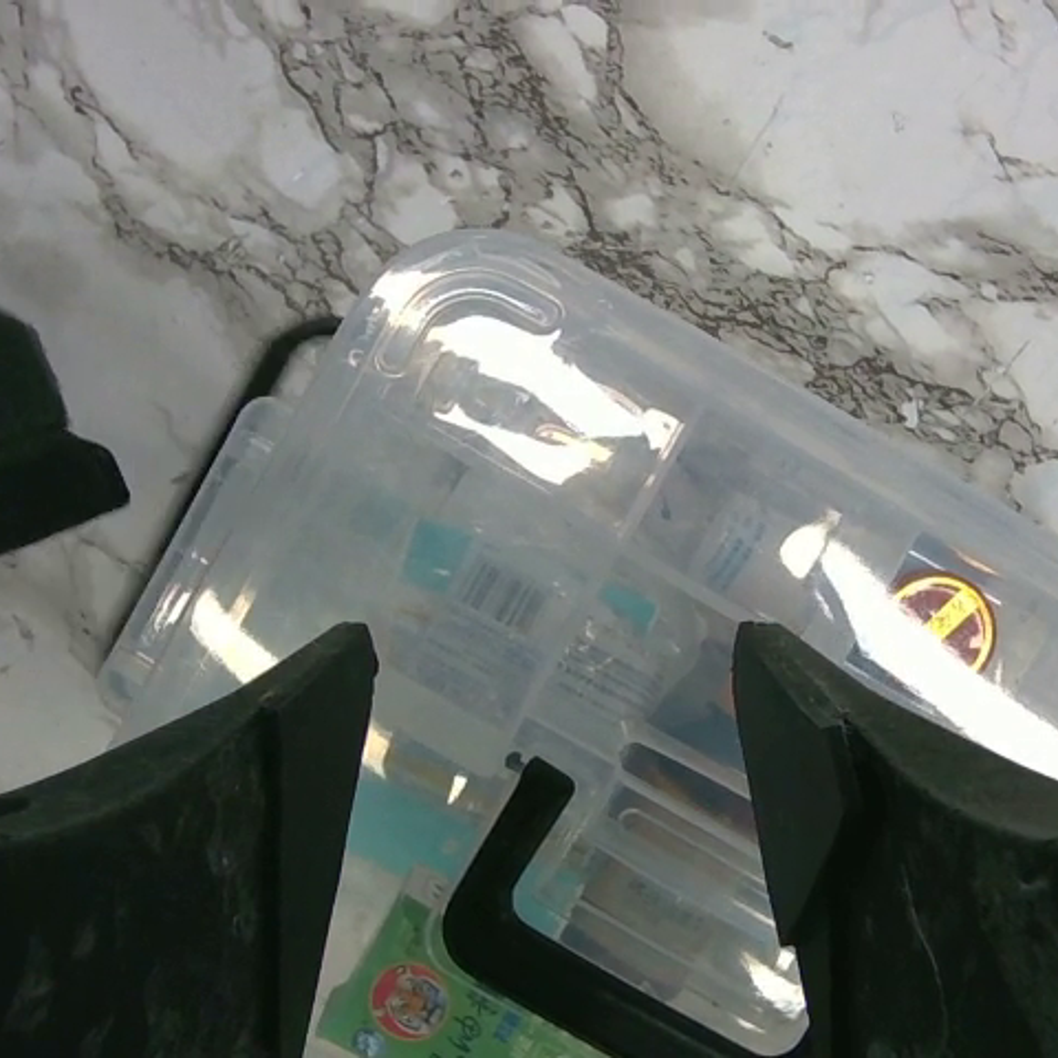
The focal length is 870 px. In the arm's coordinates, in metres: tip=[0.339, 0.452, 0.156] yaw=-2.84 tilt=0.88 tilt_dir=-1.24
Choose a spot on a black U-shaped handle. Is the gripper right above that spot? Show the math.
Black U-shaped handle: at (492, 946)
Spot straight below the gripper: (579, 587)
Gap right in the picture ≈ -0.011 m
Gap up in the picture ≈ -0.057 m
Picture right, in the arm's axes = (cos(yaw), sin(yaw)) = (cos(-2.84), sin(-2.84)) = (-0.955, -0.297)
Picture up, in the arm's axes = (-sin(yaw), cos(yaw)) = (0.297, -0.955)
Move = gap right · picture right + gap up · picture up = -0.011 · (-0.955, -0.297) + (-0.057) · (0.297, -0.955) = (-0.006, 0.058) m
Goal = tip + move = (0.339, 0.452) + (-0.006, 0.058) = (0.333, 0.510) m
Distance to move = √((-0.006)² + 0.058²) = 0.058 m
Lined up (within 0.02 m)? 0.058 ≥ 0.02, so no
